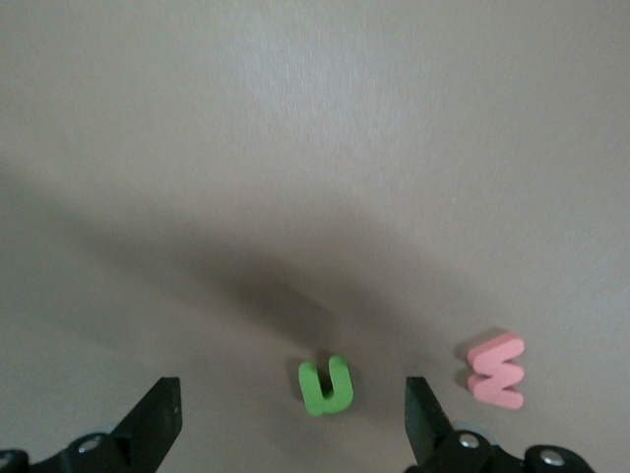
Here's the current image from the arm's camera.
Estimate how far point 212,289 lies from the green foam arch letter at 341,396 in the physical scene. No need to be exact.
The Euclidean distance from the green foam arch letter at 341,396 to point 212,289 measures 3 in.
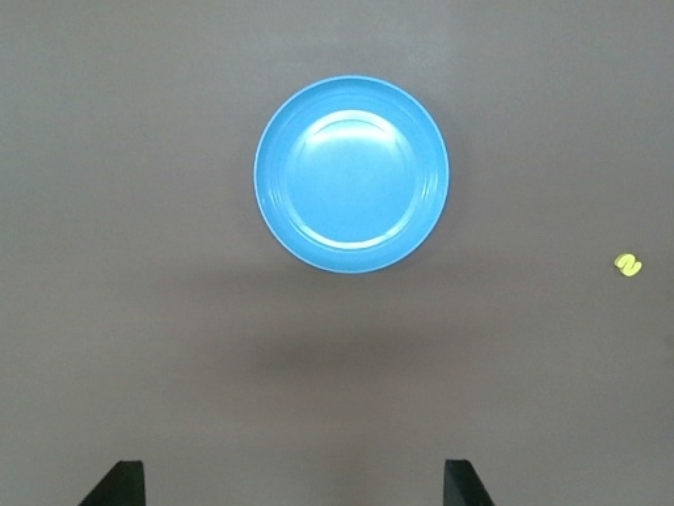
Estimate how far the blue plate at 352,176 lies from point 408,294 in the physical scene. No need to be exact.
The Euclidean distance from point 408,294 to the blue plate at 352,176 measures 6 in.
